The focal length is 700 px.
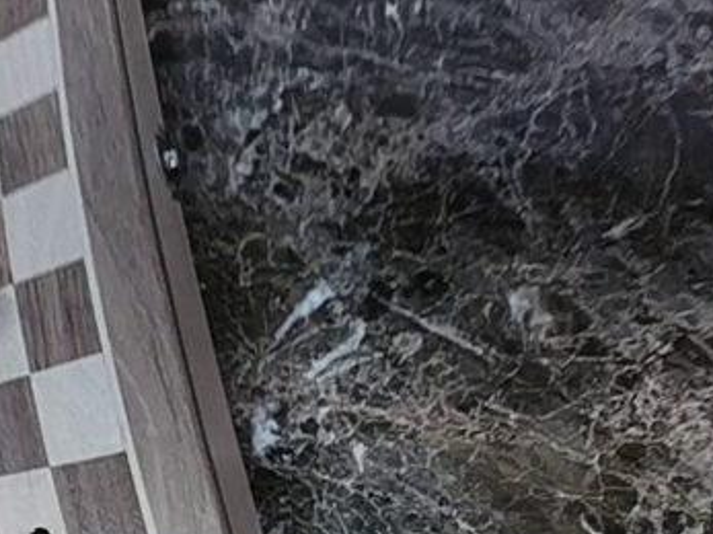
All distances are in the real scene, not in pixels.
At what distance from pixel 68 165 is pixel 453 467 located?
0.15 metres

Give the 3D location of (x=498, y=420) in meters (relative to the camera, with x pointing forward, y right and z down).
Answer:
(0.200, 0.041, 0.045)

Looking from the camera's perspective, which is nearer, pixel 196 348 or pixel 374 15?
pixel 196 348

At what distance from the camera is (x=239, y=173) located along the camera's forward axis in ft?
0.75

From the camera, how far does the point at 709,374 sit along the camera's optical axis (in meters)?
0.19

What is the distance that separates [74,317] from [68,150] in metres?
0.06

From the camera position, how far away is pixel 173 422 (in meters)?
0.20

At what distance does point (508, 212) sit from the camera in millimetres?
206

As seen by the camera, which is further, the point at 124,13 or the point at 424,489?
the point at 124,13

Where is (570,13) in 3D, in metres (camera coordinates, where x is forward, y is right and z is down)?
(0.208, 0.069, -0.080)

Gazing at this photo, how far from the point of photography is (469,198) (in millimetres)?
209

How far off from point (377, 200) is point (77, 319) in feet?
0.33

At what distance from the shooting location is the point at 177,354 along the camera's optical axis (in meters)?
0.20

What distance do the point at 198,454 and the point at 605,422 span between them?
0.12m

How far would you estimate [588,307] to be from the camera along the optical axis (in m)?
0.20

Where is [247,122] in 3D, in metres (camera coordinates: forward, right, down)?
(0.229, -0.036, -0.048)

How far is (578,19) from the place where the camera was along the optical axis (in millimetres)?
208

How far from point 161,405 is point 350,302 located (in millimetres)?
64

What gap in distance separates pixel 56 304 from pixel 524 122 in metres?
0.16

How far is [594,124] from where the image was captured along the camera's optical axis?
8.00 inches
